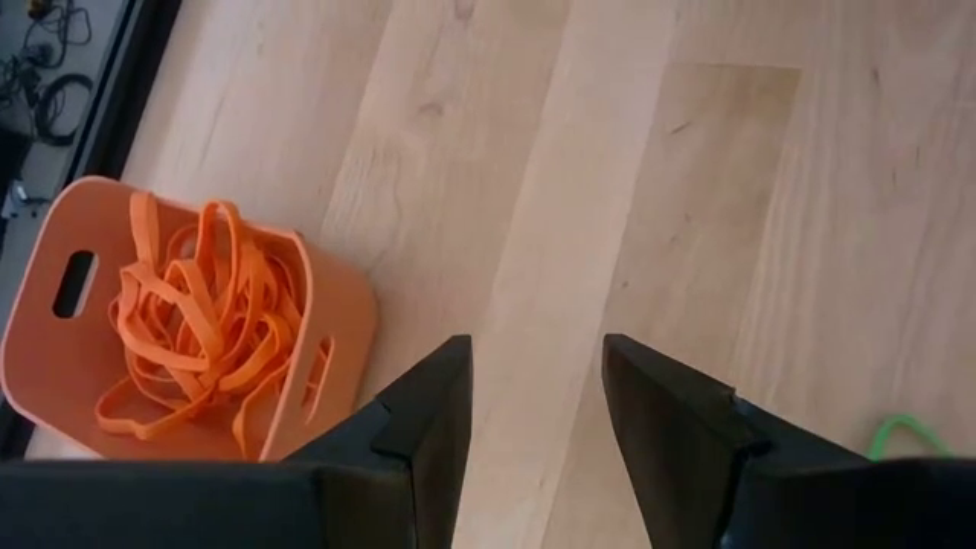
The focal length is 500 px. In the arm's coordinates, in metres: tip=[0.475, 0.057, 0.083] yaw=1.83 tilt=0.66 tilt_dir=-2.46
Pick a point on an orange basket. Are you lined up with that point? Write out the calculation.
Orange basket: pixel (63, 357)
Spot straight below the gripper: (586, 379)
Offset right in the image ≈ -0.230 m
Offset up in the image ≈ 0.010 m
Image right, in the arm's axes = (cos(yaw), sin(yaw)) = (cos(1.83), sin(1.83)) = (-0.256, 0.967)
Image up, in the arm's axes = (-sin(yaw), cos(yaw)) = (-0.967, -0.256)
Move = offset right × image right + offset up × image up = -0.230 × (-0.256, 0.967) + 0.010 × (-0.967, -0.256) = (0.049, -0.225) m
New position = tip + move = (0.475, 0.057) + (0.049, -0.225) = (0.524, -0.168) m
Length of the move = √(0.049² + (-0.225)²) = 0.230 m
Lined up (within 0.02 m)? 0.230 ≥ 0.02, so no
